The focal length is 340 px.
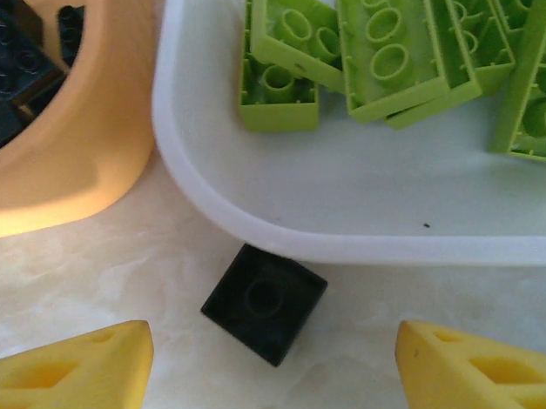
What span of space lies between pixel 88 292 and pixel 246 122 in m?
0.100

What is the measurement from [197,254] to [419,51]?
11.4 cm

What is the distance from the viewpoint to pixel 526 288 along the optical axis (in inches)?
4.86

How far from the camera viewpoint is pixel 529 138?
0.427ft

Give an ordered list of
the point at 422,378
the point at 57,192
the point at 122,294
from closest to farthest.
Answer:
the point at 422,378 < the point at 57,192 < the point at 122,294

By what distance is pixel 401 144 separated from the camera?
14.6 cm

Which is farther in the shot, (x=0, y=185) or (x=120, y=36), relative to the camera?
(x=120, y=36)

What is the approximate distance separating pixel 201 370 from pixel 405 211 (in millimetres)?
101

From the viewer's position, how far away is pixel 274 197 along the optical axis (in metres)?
0.146

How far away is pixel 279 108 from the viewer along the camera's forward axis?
0.444 ft

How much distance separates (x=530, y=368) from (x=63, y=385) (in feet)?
0.288

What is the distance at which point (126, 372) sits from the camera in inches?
3.08

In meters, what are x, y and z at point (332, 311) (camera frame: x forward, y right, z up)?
(0.130, 0.023, -0.041)

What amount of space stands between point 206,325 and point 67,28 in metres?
0.158

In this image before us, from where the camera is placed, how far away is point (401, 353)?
0.091 metres

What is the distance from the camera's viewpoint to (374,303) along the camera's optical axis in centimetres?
12.9

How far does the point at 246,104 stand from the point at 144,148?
49 millimetres

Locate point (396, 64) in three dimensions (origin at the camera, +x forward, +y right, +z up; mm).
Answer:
(121, 44, 49)

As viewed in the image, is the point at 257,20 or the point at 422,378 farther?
the point at 257,20

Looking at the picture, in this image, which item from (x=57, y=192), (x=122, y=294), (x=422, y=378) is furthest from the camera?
(x=122, y=294)

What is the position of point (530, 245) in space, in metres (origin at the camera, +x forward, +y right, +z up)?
(0.068, 0.052, -0.008)

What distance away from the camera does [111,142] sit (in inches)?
4.86

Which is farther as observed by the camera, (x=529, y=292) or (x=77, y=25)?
(x=77, y=25)
